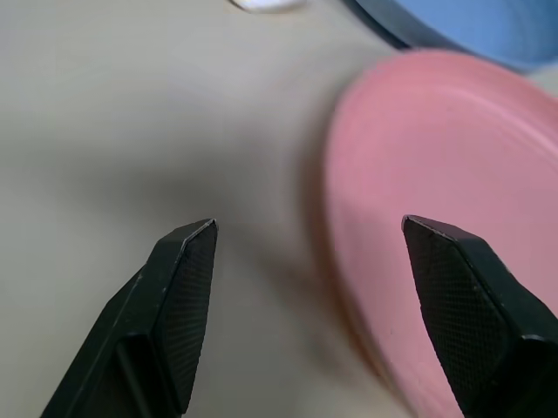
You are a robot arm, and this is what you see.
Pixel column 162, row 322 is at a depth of 2.4 inches.
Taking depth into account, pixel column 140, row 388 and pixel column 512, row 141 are 9.2 inches apart.
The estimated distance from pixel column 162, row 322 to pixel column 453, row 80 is 7.8 inches.
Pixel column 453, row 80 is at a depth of 7.5 inches.
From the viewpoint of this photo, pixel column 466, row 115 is 7.7 inches away.
